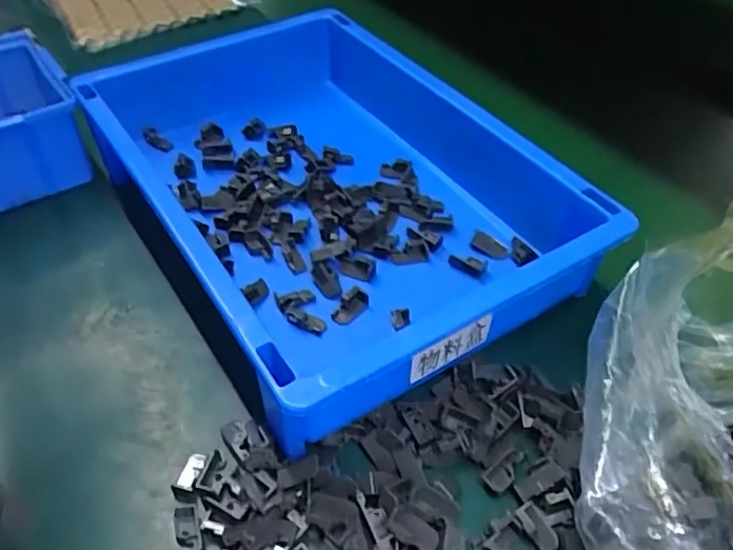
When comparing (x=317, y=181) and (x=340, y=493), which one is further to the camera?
(x=317, y=181)

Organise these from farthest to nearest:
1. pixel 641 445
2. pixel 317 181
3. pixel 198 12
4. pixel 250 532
pixel 198 12 → pixel 317 181 → pixel 250 532 → pixel 641 445

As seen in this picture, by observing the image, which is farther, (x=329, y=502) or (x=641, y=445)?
(x=329, y=502)

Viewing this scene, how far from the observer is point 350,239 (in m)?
0.378

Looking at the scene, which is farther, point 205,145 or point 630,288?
point 205,145

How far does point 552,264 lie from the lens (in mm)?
299

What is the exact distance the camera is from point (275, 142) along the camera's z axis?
45.1 centimetres

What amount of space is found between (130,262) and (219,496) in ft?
0.610

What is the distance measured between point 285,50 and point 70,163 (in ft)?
0.590

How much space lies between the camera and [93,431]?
0.313m

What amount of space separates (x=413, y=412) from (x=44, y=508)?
17.8 cm

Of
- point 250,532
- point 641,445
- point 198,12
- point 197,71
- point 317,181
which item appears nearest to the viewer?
point 641,445

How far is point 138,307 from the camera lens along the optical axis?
0.380m

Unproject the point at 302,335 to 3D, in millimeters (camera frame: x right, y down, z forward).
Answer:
(-34, 33, 337)

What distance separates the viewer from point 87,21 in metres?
0.618

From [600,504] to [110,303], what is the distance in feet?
0.962

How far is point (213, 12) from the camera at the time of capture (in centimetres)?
61.9

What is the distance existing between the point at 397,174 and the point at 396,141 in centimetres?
4.6

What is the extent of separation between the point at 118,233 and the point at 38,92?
153 millimetres

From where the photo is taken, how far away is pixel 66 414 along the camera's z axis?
0.321 m

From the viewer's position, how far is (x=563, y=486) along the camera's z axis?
0.926ft

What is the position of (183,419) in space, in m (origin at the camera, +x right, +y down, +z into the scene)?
(-0.093, 0.073, 0.316)

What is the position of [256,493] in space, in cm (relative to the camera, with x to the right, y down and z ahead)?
(-5.0, 10.0, 28.4)
